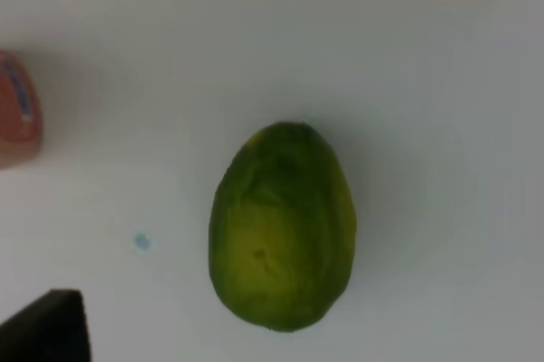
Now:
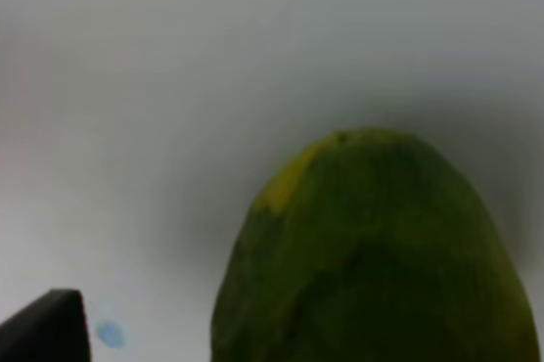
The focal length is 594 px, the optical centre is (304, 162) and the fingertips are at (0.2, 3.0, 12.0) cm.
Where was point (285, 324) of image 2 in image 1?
[247, 184]
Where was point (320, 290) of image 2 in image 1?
[261, 171]
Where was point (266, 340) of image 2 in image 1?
[238, 192]
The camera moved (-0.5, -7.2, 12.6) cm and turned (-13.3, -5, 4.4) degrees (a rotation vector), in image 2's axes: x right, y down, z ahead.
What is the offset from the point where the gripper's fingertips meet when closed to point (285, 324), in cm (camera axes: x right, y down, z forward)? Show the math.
Match in image 1: (247, 184)
Lens distortion: small
Without the rotation = (247, 184) rotated by (13.3, 5, -4.4) degrees = (295, 47)
Disparity in y = 47 - 324 = -277 px
Pixels from centre = 47 - 162 = -115 px
Depth = (focal length * move down - pixels from centre * move ahead) / disparity = (594 * (-7.2) - (-115) * 12.6) / (-277) = (-4276.8 - (-1449)) / (-277) = -2827.8 / (-277) = 10.2 cm
Right of the camera = (x - centre x) * depth / focal length = (285 - 304) * 10.2 / 594 = -0.3 cm
Down from the camera = (y - centre y) * depth / focal length = (324 - 162) * 10.2 / 594 = 2.8 cm
Offset = (right, down, depth) - fingertips = (-0.3, 2.8, 10.2) - (0.2, 3.0, 12.0) = (-0.5, -0.2, -1.8) cm
Would the fingertips close on that exact spot? yes
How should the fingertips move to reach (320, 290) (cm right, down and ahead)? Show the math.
Match in image 1: (261, 171)
Lens distortion: small
Without the rotation = (261, 171) rotated by (13.3, 5, -4.4) degrees = (308, 33)
Disparity in y = 33 - 290 = -257 px
Pixels from centre = 33 - 162 = -129 px
Depth = (focal length * move down - pixels from centre * move ahead) / disparity = (594 * (-7.2) - (-129) * 12.6) / (-257) = (-4276.8 - (-1625.4)) / (-257) = -2651.4 / (-257) = 10.3 cm
Right of the camera = (x - centre x) * depth / focal length = (320 - 304) * 10.3 / 594 = 0.3 cm
Down from the camera = (y - centre y) * depth / focal length = (290 - 162) * 10.3 / 594 = 2.2 cm
Offset = (right, down, depth) - fingertips = (0.3, 2.2, 10.3) - (0.2, 3.0, 12.0) = (0.1, -0.8, -1.7) cm
Would the fingertips close on that exact spot? maybe
